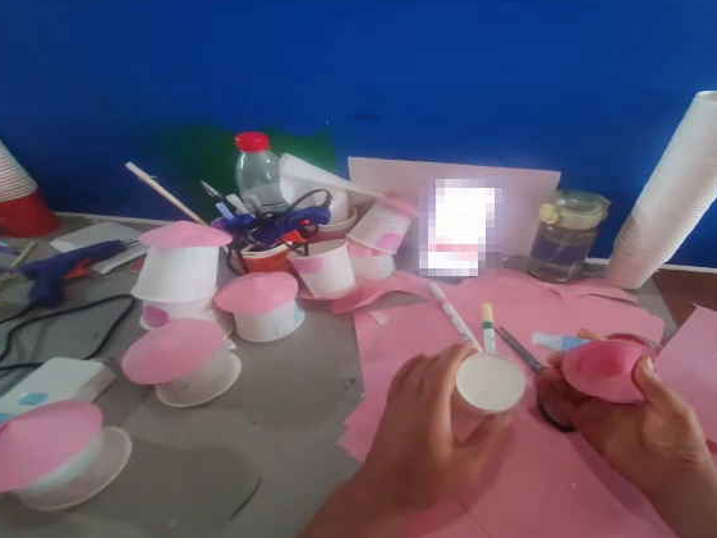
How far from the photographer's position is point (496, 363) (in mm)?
316

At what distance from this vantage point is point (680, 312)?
0.444 meters

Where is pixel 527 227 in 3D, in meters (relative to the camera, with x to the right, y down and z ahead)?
(0.212, -0.067, 0.480)

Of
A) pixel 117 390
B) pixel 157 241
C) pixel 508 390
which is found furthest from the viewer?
pixel 117 390

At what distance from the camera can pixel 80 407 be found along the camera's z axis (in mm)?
390

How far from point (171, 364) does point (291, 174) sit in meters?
0.257

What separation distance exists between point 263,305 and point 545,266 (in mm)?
334

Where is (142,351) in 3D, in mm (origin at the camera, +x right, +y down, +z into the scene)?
(-173, 86, 412)

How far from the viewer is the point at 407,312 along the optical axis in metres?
0.491

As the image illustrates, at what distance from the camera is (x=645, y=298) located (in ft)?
1.544

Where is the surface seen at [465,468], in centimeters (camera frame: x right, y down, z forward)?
(7.2, 17.0, 28.6)

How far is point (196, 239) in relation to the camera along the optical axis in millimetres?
418

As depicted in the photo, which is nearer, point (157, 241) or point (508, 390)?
point (508, 390)

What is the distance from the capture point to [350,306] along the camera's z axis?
1.653ft

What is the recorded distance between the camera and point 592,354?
1.018 ft

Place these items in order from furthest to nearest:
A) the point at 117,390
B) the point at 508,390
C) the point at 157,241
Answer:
the point at 117,390 → the point at 157,241 → the point at 508,390

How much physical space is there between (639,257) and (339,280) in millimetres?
356

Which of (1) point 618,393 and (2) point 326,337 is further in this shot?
(2) point 326,337

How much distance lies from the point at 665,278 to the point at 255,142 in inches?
22.58

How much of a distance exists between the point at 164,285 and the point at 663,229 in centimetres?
50.4

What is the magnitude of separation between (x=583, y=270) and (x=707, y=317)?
159 mm

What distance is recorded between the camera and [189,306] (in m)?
0.441

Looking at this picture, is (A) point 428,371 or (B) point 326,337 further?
(B) point 326,337
